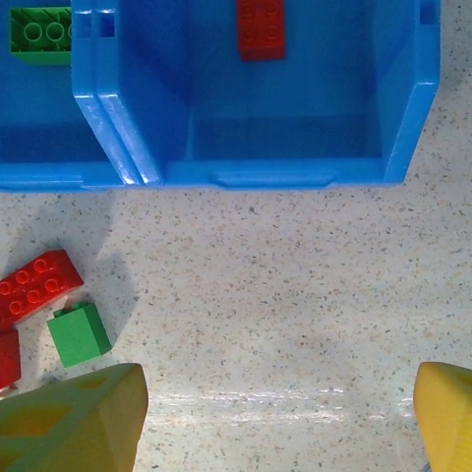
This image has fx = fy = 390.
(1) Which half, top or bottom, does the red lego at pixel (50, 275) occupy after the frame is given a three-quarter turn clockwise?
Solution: Bottom.
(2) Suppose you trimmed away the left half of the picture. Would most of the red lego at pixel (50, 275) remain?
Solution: No.
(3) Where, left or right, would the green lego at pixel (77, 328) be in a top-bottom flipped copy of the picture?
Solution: Left.
